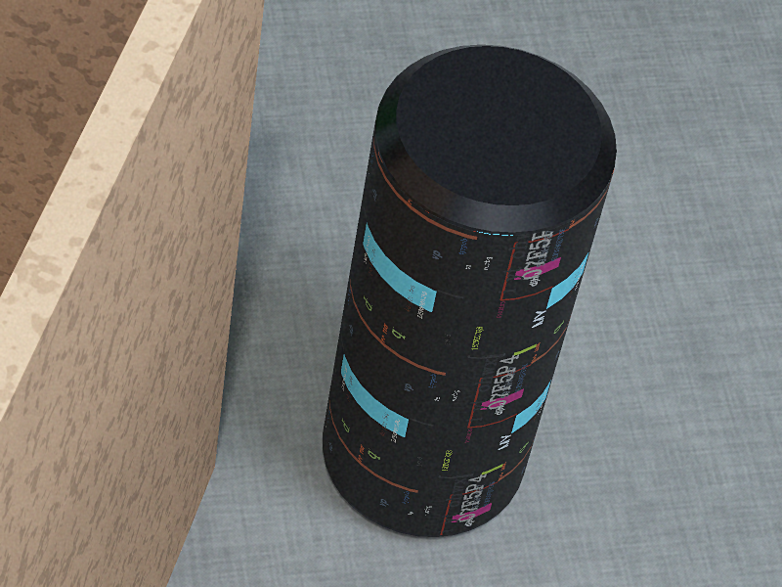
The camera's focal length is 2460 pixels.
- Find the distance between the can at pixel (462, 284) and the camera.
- roughly 53.4 centimetres
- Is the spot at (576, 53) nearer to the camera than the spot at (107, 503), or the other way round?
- the spot at (107, 503)
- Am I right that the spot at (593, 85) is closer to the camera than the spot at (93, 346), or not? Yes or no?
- no
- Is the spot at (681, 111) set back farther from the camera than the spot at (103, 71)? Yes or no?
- yes
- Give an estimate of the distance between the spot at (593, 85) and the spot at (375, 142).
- roughly 20.3 centimetres
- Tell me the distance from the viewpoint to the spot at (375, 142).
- roughly 53.1 centimetres
